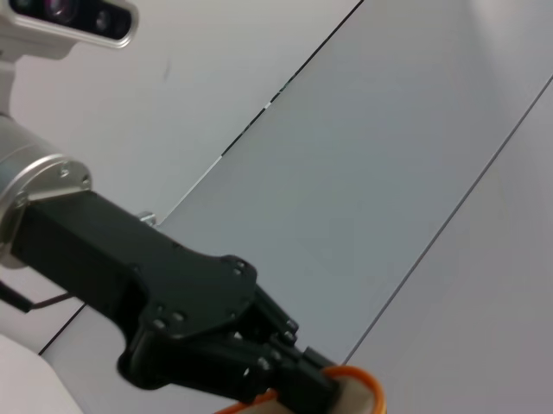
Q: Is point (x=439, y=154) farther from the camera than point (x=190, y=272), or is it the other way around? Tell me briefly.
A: Point (x=439, y=154) is further.
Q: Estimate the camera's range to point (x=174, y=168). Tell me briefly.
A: Roughly 829 millimeters.
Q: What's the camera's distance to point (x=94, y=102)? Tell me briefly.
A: Its depth is about 710 millimeters.
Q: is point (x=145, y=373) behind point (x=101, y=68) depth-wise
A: No
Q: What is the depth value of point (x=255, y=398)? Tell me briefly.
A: Its depth is about 171 millimeters.
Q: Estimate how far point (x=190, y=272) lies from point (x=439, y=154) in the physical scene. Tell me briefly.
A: Just about 601 millimeters.
